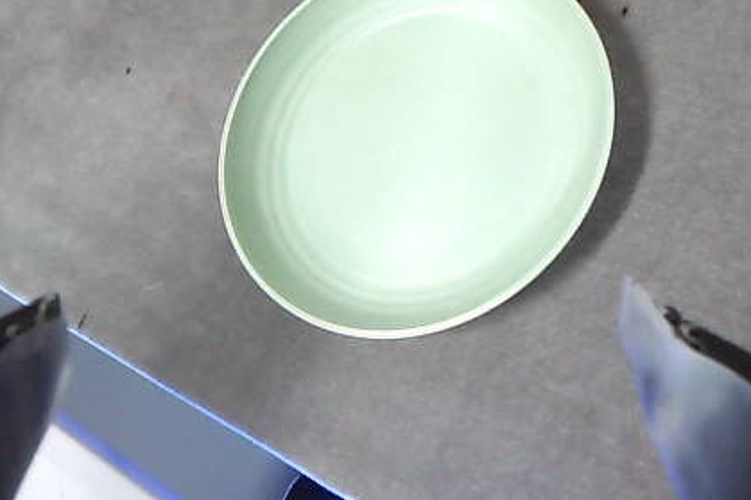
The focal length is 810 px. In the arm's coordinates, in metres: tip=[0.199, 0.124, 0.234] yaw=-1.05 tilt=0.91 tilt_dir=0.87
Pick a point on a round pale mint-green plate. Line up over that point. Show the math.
Round pale mint-green plate: at (285, 63)
Spot straight below the gripper: (575, 467)
Error right in the picture: about -0.123 m
Error up in the picture: about 0.201 m
Picture right, in the arm's axes = (cos(yaw), sin(yaw)) = (cos(-1.05), sin(-1.05)) = (0.498, -0.867)
Picture up, in the arm's axes = (-sin(yaw), cos(yaw)) = (0.867, 0.498)
Move = error right * picture right + error up * picture up = -0.123 * (0.498, -0.867) + 0.201 * (0.867, 0.498) = (0.113, 0.207) m
Target = tip + move = (0.199, 0.124) + (0.113, 0.207) = (0.312, 0.331) m
Distance to move = sqrt(0.113^2 + 0.207^2) = 0.236 m
Lined up already (within 0.02 m)? 0.236 >= 0.02, so no
